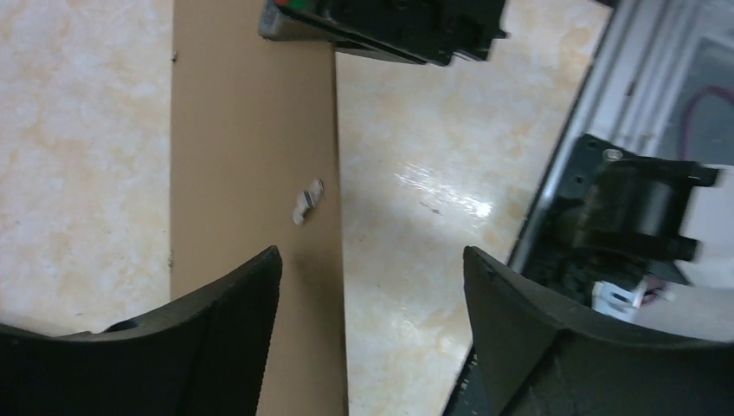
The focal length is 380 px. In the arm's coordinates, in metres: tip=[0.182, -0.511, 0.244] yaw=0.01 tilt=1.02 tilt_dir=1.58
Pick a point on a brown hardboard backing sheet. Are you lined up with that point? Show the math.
Brown hardboard backing sheet: pixel (253, 95)
Going straight down, the gripper lands at: (370, 261)
Error right in the image ≈ -0.061 m
Error up in the image ≈ 0.083 m
Image right, in the arm's axes = (cos(yaw), sin(yaw)) = (cos(0.01), sin(0.01)) = (1.000, 0.010)
Image up, in the arm's axes = (-sin(yaw), cos(yaw)) = (-0.010, 1.000)
Move = error right × image right + error up × image up = -0.061 × (1.000, 0.010) + 0.083 × (-0.010, 1.000) = (-0.062, 0.082) m
New position = tip + move = (0.182, -0.511) + (-0.062, 0.082) = (0.120, -0.429) m
Distance to move = √((-0.062)² + 0.082²) = 0.103 m
Lined up (within 0.02 m)? 0.103 ≥ 0.02, so no
